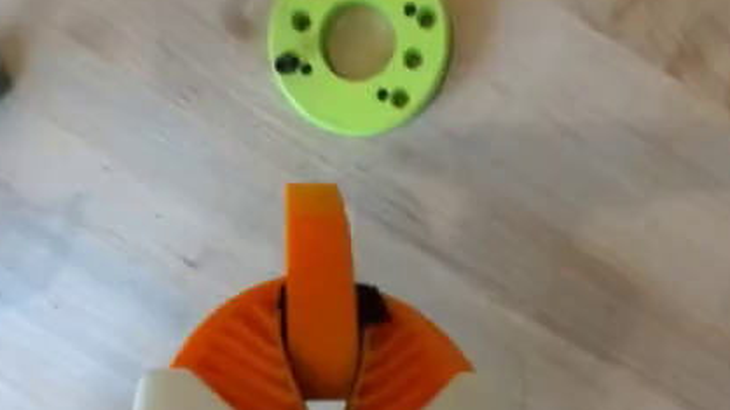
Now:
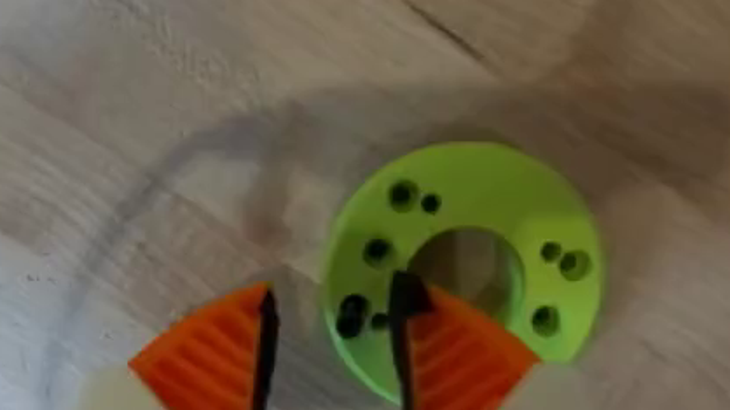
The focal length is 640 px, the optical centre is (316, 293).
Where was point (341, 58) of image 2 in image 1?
out of view
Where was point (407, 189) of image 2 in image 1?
out of view
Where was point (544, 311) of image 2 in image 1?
[410, 53]
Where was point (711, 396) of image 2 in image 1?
[543, 117]
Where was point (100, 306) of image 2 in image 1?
[136, 84]
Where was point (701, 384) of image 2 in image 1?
[535, 109]
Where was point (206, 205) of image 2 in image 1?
[199, 10]
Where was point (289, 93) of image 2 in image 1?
out of view
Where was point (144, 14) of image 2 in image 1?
out of view
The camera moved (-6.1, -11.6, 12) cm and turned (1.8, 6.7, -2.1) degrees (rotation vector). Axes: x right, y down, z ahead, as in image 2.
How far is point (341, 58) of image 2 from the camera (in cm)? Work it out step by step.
Match in image 1: out of view, so can't triangulate
Depth by eye ≈ 21.8 cm
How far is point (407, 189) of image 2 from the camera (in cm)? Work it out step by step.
Match in image 1: out of view, so can't triangulate
Depth by eye ≈ 20.7 cm
